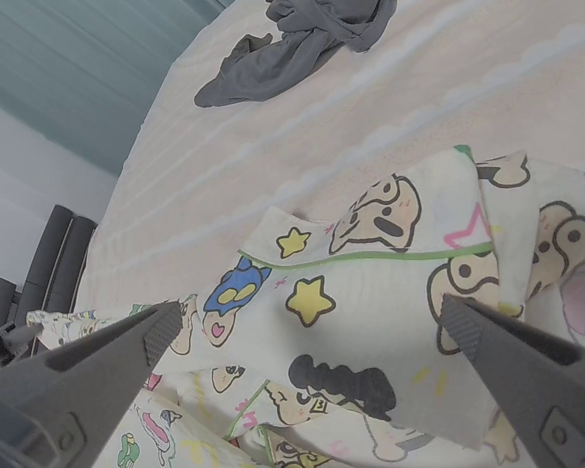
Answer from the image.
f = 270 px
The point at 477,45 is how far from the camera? 130 mm
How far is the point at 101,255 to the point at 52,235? 1593 mm
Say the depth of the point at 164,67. 1347 mm
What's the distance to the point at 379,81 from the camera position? 182 mm
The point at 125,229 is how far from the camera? 479 mm
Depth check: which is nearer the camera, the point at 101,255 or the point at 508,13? the point at 508,13
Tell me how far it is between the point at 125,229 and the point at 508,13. 605 mm
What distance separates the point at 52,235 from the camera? 1568 mm
